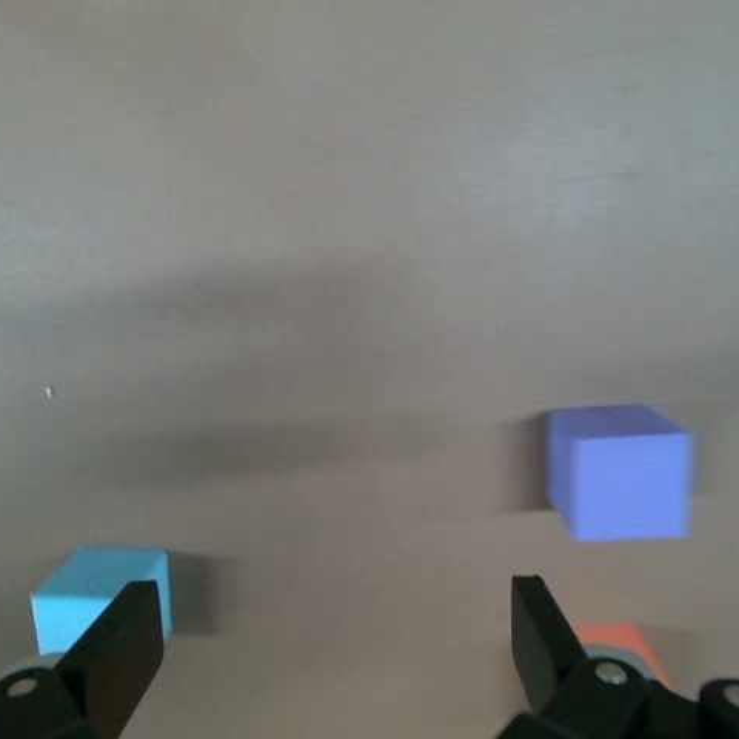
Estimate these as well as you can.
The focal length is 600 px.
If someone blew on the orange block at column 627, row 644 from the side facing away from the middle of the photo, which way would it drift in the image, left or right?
left
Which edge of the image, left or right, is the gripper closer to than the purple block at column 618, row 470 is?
left
